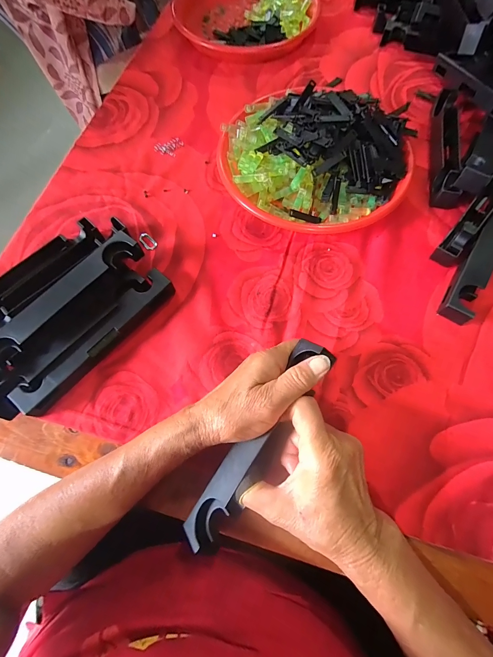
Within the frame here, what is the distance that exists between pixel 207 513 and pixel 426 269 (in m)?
0.36

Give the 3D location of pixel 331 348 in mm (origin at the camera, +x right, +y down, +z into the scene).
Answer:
(95, 22, 334)

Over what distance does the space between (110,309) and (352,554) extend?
31.3cm

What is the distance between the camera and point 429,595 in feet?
0.71

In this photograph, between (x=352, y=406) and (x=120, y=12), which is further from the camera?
(x=120, y=12)

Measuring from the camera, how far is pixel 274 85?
1.597 feet

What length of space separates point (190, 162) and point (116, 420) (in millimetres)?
360

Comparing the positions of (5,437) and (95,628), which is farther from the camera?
(5,437)

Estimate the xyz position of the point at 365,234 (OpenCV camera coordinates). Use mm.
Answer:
(153, -121, 384)

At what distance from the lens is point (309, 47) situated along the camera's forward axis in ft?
1.69

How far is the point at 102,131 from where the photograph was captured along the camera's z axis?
45.2cm

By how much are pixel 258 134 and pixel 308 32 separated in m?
0.29

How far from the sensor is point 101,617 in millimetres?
243

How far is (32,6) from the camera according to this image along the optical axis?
16.71 inches

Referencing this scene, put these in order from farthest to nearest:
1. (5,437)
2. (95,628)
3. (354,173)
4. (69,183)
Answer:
(69,183) → (354,173) → (5,437) → (95,628)

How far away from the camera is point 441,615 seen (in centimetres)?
21.4

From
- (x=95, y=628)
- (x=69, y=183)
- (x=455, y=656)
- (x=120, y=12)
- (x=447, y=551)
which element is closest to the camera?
(x=455, y=656)

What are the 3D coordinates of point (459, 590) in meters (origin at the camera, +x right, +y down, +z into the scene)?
(0.186, 0.230, 0.262)

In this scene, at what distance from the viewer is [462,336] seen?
339mm

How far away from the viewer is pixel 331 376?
0.33 meters

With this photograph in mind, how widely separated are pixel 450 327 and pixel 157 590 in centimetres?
39.2

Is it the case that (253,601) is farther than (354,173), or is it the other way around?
(354,173)

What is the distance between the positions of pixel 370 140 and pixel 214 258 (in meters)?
0.24
